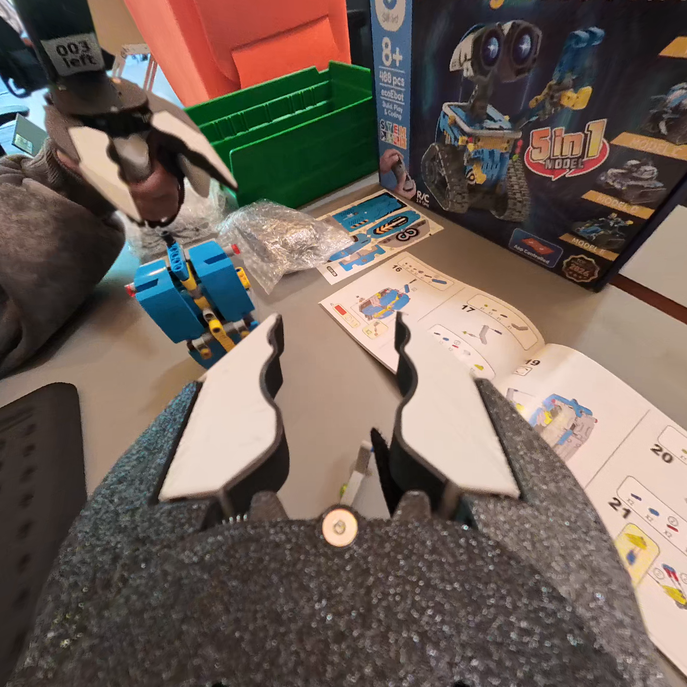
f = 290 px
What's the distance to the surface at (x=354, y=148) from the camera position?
Roughly 0.421 meters.
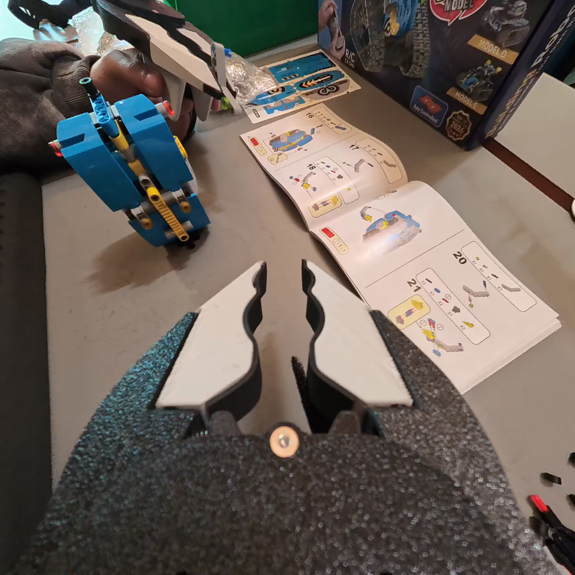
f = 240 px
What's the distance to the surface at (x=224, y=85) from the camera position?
Roughly 0.200 meters.
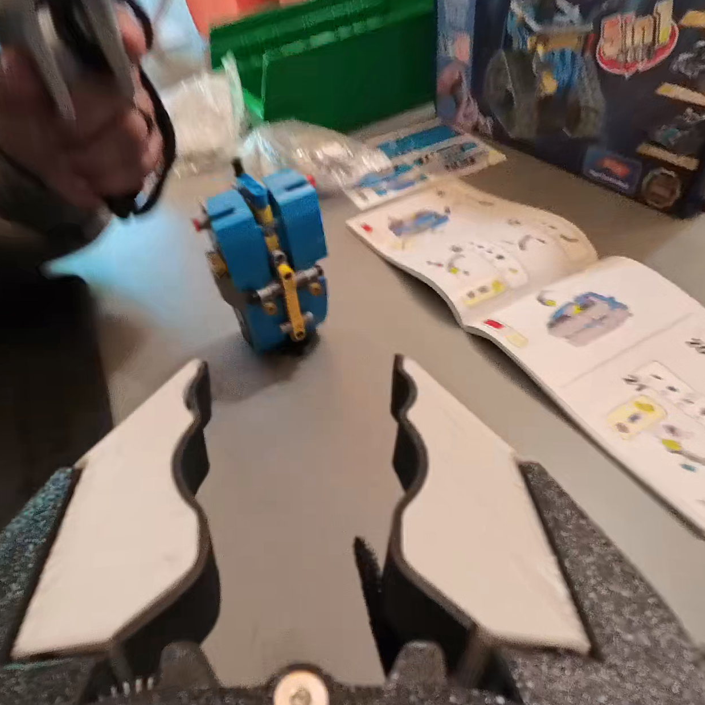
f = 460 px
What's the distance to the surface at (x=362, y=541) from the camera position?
Roughly 0.237 meters.
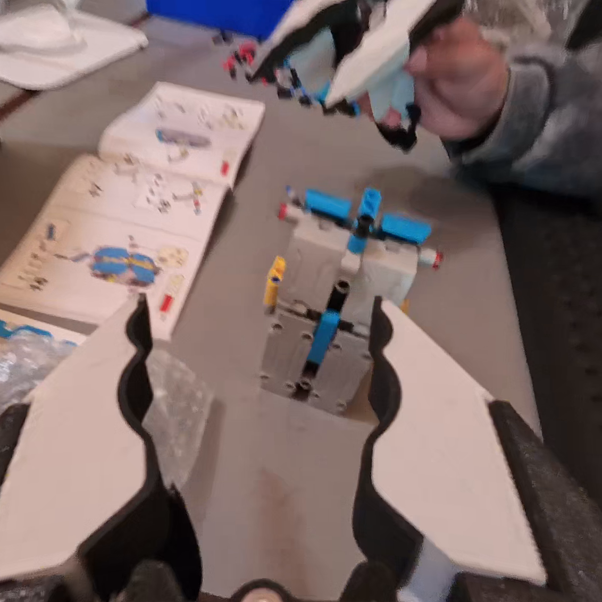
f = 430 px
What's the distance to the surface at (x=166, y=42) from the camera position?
Roughly 0.620 meters.
